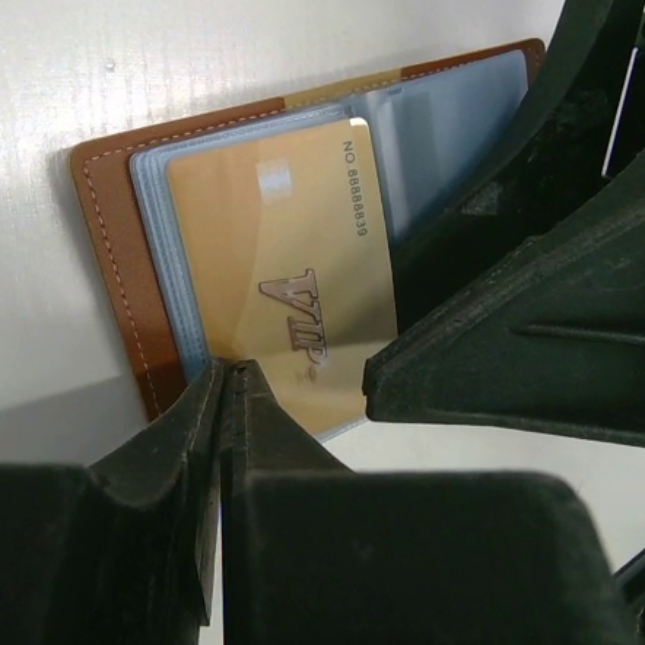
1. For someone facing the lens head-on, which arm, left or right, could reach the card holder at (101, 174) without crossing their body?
right
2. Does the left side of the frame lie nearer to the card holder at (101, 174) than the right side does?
yes
